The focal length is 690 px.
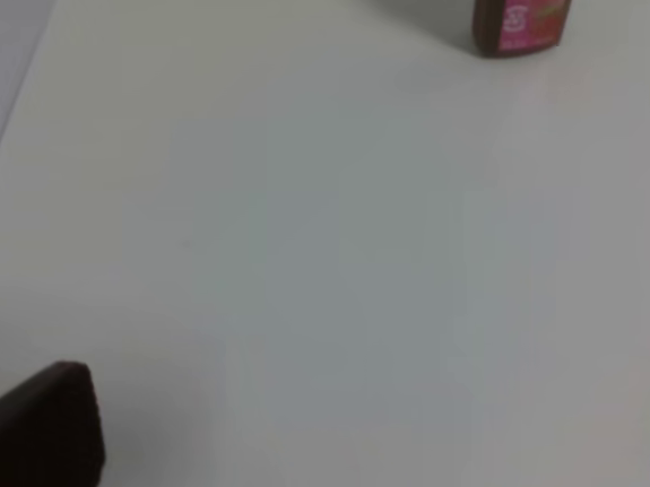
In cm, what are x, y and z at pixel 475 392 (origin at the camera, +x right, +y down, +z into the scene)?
(7.1, 7.0, 32.4)

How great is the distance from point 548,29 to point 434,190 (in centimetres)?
14.2

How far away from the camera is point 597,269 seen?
0.362m

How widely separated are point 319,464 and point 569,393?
0.395 feet

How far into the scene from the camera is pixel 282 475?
30.6 centimetres

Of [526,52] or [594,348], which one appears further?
[526,52]

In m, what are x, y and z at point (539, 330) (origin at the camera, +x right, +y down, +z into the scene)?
(0.107, 0.043, 0.341)

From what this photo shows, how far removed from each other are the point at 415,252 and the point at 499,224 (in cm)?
5.1

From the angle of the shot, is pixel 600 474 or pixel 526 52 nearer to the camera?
pixel 600 474

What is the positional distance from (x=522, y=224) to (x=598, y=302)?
0.197ft

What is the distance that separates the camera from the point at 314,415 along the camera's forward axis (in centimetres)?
32.1

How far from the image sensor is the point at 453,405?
12.61 inches

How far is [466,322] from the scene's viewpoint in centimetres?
34.6

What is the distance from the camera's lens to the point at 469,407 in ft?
1.047

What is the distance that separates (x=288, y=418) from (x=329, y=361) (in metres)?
0.035

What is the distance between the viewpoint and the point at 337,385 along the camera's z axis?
12.98 inches

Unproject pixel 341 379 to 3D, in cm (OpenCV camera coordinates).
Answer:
(0.8, 6.5, 33.2)

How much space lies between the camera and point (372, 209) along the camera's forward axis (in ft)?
1.296

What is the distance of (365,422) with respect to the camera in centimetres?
31.8

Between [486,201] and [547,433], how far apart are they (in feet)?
0.454
